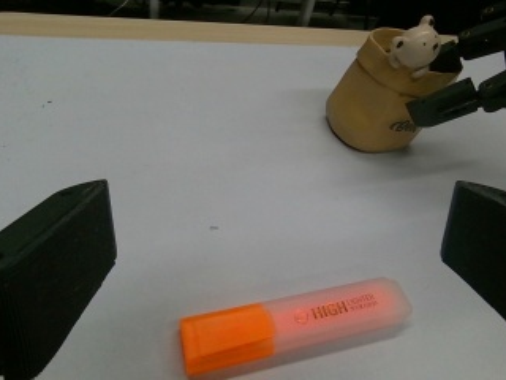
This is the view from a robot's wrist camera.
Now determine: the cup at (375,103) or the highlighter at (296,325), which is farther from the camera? The cup.
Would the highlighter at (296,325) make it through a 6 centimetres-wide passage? Yes.
